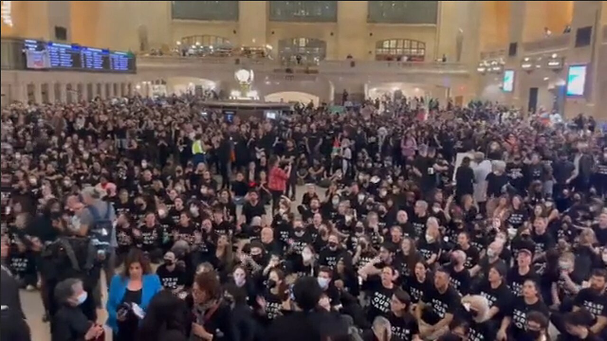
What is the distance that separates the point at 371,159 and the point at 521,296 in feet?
23.6

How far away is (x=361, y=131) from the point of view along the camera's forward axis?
10.9 metres

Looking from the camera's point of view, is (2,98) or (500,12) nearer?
(2,98)

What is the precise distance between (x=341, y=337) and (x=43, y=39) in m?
6.41

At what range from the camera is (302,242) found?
6680mm

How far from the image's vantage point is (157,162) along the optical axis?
11.7 meters

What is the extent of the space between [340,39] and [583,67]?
4.30m

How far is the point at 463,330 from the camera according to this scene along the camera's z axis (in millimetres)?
4441

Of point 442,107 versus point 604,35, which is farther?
point 442,107

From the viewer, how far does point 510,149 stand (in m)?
10.3

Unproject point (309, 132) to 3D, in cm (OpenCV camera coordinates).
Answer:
(12, -68, 1081)

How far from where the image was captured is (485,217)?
7879mm

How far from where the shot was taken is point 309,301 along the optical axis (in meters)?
3.99

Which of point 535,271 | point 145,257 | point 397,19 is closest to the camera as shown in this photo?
point 145,257

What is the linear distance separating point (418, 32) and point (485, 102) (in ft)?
8.48

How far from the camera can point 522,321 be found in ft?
15.4

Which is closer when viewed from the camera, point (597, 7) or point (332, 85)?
point (332, 85)

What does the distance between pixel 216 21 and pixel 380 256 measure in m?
8.93

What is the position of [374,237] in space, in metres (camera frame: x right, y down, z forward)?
(0.86, 0.82, 7.23)

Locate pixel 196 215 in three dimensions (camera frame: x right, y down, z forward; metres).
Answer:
(-1.32, 0.56, 7.36)

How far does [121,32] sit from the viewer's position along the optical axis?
10227 mm

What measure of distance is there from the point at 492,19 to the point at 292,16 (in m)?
11.6

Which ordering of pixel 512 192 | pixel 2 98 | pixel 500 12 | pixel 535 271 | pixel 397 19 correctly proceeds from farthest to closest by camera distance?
pixel 500 12
pixel 397 19
pixel 512 192
pixel 2 98
pixel 535 271
